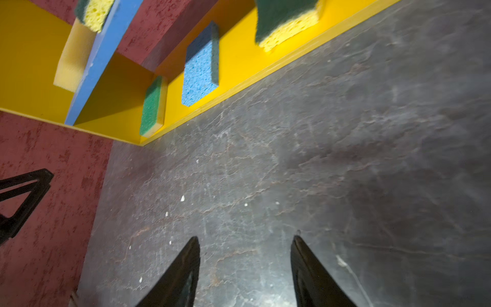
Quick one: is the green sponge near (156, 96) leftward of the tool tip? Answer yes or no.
Yes.
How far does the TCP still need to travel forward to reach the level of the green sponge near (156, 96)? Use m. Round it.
0.30 m.
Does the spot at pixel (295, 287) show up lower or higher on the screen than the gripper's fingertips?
Lower.
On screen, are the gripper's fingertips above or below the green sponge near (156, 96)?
Below.
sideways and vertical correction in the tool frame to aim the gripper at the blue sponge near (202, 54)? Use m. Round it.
Left by 0.07 m / up by 0.09 m.
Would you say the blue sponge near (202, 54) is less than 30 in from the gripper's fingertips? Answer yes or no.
Yes.
